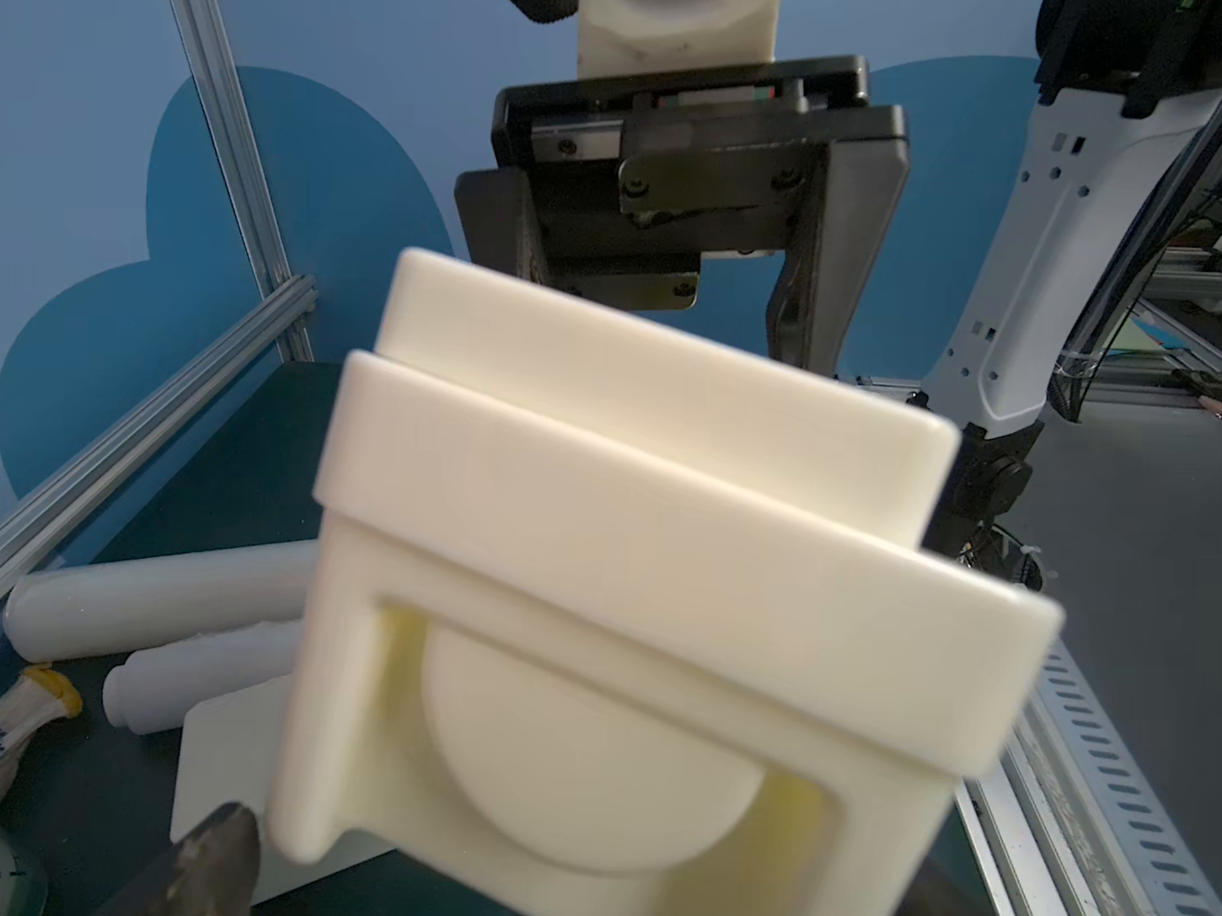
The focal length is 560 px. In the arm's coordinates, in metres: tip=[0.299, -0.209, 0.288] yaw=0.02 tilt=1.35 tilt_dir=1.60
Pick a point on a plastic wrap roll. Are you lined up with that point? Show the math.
Plastic wrap roll: at (136, 603)
Where the gripper would land if lowered vertically: (539, 808)
Offset right in the picture ≈ -0.299 m
Offset up in the picture ≈ 0.223 m
Picture right, in the arm's axes = (cos(yaw), sin(yaw)) = (cos(0.02), sin(0.02)) = (1.000, 0.020)
Picture up, in the arm's axes = (-sin(yaw), cos(yaw)) = (-0.020, 1.000)
Move = offset right × picture right + offset up × picture up = -0.299 × (1.000, 0.020) + 0.223 × (-0.020, 1.000) = (-0.303, 0.217) m
Target = tip + move = (0.299, -0.209) + (-0.303, 0.217) = (-0.004, 0.008) m
Length of the move = √((-0.303)² + 0.217²) = 0.373 m
Lined up (within 0.02 m)? 0.373 ≥ 0.02, so no
